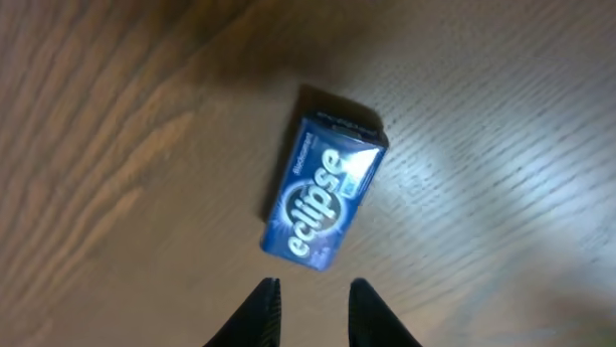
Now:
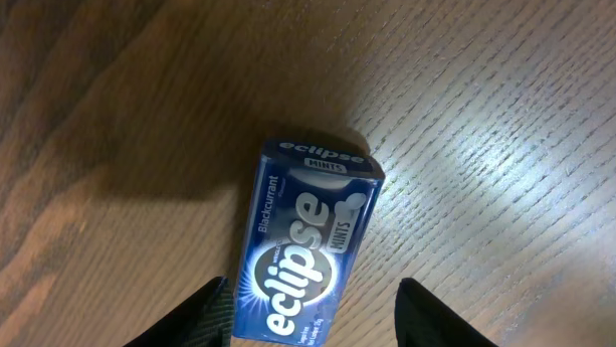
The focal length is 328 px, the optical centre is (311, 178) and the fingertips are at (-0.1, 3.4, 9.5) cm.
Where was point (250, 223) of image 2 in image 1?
[288, 164]
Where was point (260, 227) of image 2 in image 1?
[295, 169]
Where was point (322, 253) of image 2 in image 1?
[335, 196]
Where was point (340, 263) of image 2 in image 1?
[347, 205]
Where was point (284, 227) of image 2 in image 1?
[311, 171]
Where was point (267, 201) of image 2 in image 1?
[302, 150]
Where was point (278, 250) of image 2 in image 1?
[304, 188]
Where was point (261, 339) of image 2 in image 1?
[282, 255]
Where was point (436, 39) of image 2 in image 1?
[444, 50]
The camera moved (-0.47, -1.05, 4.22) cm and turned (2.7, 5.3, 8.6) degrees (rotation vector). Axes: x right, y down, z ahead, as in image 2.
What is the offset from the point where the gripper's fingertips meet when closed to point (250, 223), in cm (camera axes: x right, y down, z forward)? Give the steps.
Match in image 1: (288, 164)
Lens distortion: small
With the camera's turn undone = (288, 164) rotated by (-2.7, -5.3, -8.6) degrees = (257, 185)
Shift in y = 185 - 223 = -38 px
Pixels from centre = 185 - 178 = 7 px
Depth = (focal length * move down - pixels from centre * move ahead) / shift = (328 * (-1.05) - 7 * 4.22) / (-38) = (-344.4 - 29.54) / (-38) = -373.94 / (-38) = 9.8 cm
Right of the camera = (x - centre x) * depth / focal length = (250 - 311) * 9.8 / 328 = -1.8 cm
Down from the camera = (y - centre y) * depth / focal length = (223 - 178) * 9.8 / 328 = 1.3 cm
From the fingertips = (right, down, depth) - fingertips = (-1.8, 1.3, 9.8) - (-0.1, 3.4, 9.5) = (-1.7, -2.1, 0.3) cm
Would closing now pinch that exact spot? maybe
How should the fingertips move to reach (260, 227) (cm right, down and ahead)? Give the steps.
Match in image 1: (295, 169)
Lens distortion: small
With the camera's turn undone = (295, 169) rotated by (-2.7, -5.3, -8.6) degrees = (264, 189)
Shift in y = 189 - 227 = -38 px
Pixels from centre = 189 - 178 = 11 px
Depth = (focal length * move down - pixels from centre * move ahead) / shift = (328 * (-1.05) - 11 * 4.22) / (-38) = (-344.4 - 46.42) / (-38) = -390.82 / (-38) = 10.3 cm
Right of the camera = (x - centre x) * depth / focal length = (260 - 311) * 10.3 / 328 = -1.6 cm
Down from the camera = (y - centre y) * depth / focal length = (227 - 178) * 10.3 / 328 = 1.5 cm
From the fingertips = (right, down, depth) - fingertips = (-1.6, 1.5, 10.3) - (-0.1, 3.4, 9.5) = (-1.5, -1.9, 0.8) cm
Would closing now pinch that exact spot? maybe
